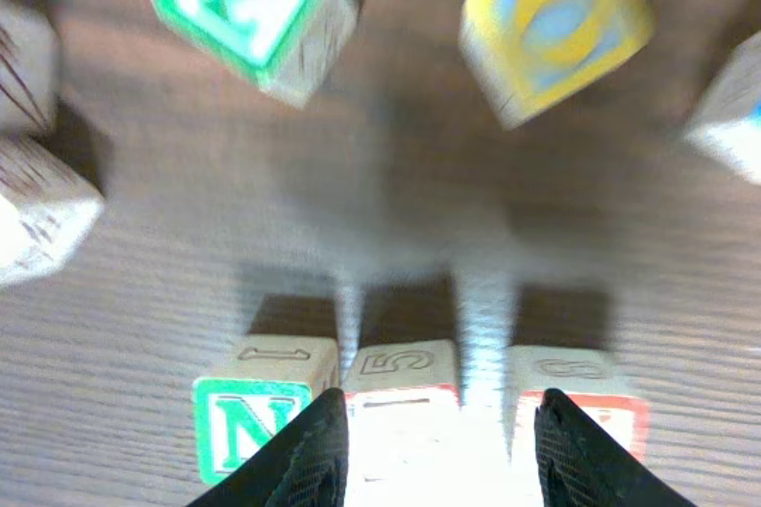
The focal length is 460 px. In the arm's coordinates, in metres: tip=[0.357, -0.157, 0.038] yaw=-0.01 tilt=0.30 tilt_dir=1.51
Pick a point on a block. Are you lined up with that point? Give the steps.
Block: at (541, 47)
Spot straight below the gripper: (432, 371)
Gap right in the image ≈ 0.023 m
Gap up in the image ≈ 0.077 m
Image right, in the arm's axes = (cos(yaw), sin(yaw)) = (cos(-0.01), sin(-0.01)) = (1.000, -0.010)
Image up, in the arm's axes = (-sin(yaw), cos(yaw)) = (0.010, 1.000)
Move = gap right · image right + gap up · image up = 0.023 · (1.000, -0.010) + 0.077 · (0.010, 1.000) = (0.024, 0.077) m
Goal = tip + move = (0.357, -0.157) + (0.024, 0.077) = (0.381, -0.080) m
Distance to move = √(0.024² + 0.077²) = 0.081 m
Lined up (within 0.02 m)? 0.081 ≥ 0.02, so no
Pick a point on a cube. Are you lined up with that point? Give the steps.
Cube: at (279, 371)
Spot straight below the gripper: (432, 371)
Gap right in the image ≈ -0.039 m
Gap up in the image ≈ 0.000 m
Image right, in the arm's axes = (cos(yaw), sin(yaw)) = (cos(-0.01), sin(-0.01)) = (1.000, -0.010)
Image up, in the arm's axes = (-sin(yaw), cos(yaw)) = (0.010, 1.000)
Move = gap right · image right + gap up · image up = -0.039 · (1.000, -0.010) + 0.000 · (0.010, 1.000) = (-0.039, 0.000) m
Goal = tip + move = (0.357, -0.157) + (-0.039, 0.000) = (0.318, -0.157) m
Distance to move = √((-0.039)² + 0.000²) = 0.039 m
Lined up (within 0.02 m)? 0.039 ≥ 0.02, so no
